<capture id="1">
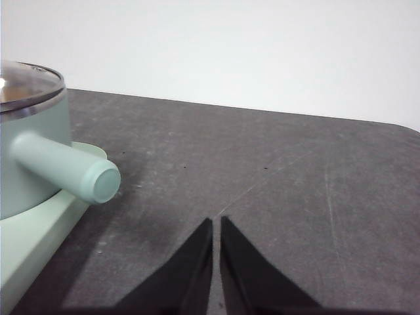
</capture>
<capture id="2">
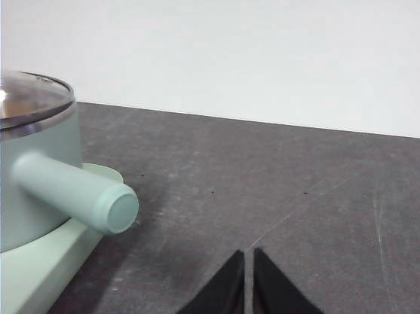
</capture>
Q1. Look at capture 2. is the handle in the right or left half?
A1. left

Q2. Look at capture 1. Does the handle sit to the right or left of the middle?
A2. left

